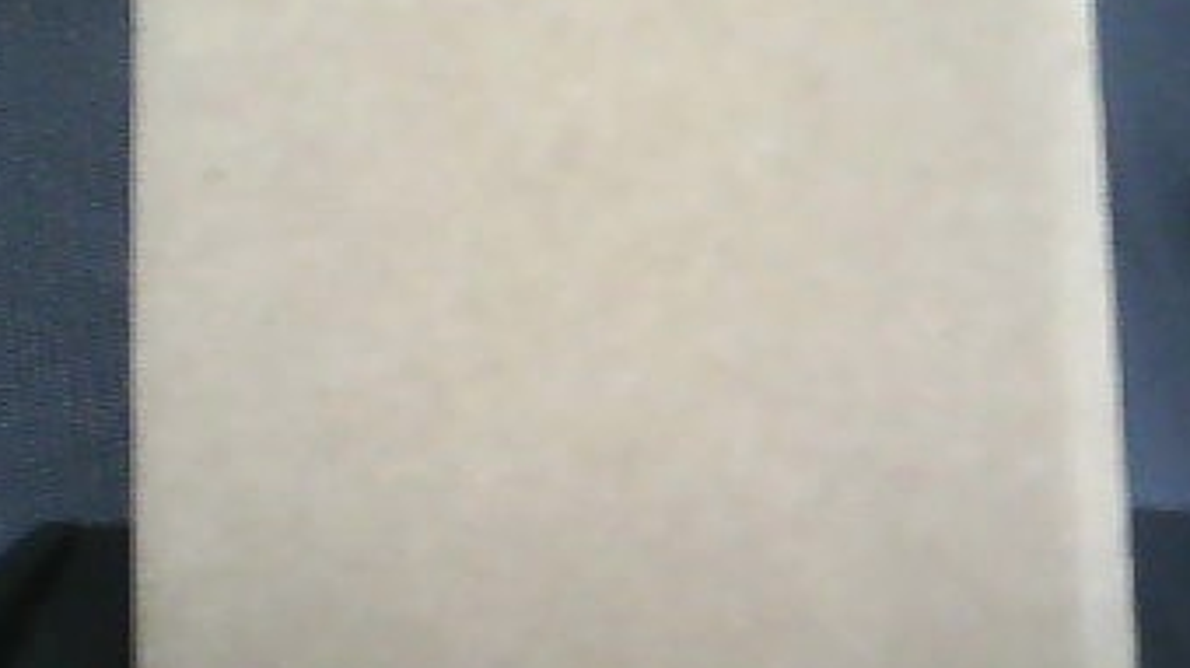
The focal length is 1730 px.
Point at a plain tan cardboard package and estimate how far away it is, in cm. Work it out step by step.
Pixel: (638, 648)
Edges: (141, 213), (1100, 213)
Size in the image = 1100 − 141 = 959 px
Physical size ≈ 4.5 cm
Depth = focal length × physical size ÷ size in the image = 1730 × 4.5 ÷ 959 = 8.1 cm
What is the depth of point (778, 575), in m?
0.079
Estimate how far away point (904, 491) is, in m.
0.078
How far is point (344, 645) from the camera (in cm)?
8.0
